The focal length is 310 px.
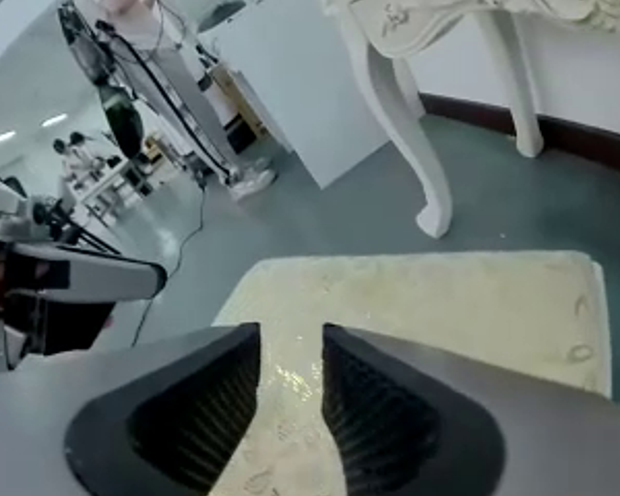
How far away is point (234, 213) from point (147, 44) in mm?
947

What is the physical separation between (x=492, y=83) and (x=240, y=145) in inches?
78.87

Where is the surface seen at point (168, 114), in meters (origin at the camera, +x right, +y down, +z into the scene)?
(-0.699, -0.628, 1.333)

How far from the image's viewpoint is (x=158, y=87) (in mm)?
1218

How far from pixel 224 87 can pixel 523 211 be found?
2214mm

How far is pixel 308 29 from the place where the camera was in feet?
3.060

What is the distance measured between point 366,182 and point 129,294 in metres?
1.055

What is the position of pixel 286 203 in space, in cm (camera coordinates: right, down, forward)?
(-10.6, -19.6, 139.0)

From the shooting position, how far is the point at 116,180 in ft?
10.619

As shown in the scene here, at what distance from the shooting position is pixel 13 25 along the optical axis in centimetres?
181.9

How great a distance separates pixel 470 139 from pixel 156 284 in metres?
1.075

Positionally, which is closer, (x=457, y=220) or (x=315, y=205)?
(x=457, y=220)

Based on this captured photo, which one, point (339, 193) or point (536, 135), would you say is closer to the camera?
point (536, 135)

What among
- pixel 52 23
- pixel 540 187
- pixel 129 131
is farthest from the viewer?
pixel 52 23

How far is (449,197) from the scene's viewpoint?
0.706m

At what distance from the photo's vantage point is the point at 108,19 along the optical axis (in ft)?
3.067

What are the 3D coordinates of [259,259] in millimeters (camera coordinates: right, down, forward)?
(-192, 47, 1201)

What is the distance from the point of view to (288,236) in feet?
3.956

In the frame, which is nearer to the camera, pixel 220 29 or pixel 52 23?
pixel 220 29

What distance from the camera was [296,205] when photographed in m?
1.332

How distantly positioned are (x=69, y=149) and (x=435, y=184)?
13.990 ft

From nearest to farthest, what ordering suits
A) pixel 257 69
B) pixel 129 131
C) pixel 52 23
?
pixel 257 69, pixel 129 131, pixel 52 23

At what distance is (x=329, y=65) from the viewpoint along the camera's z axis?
102.7cm
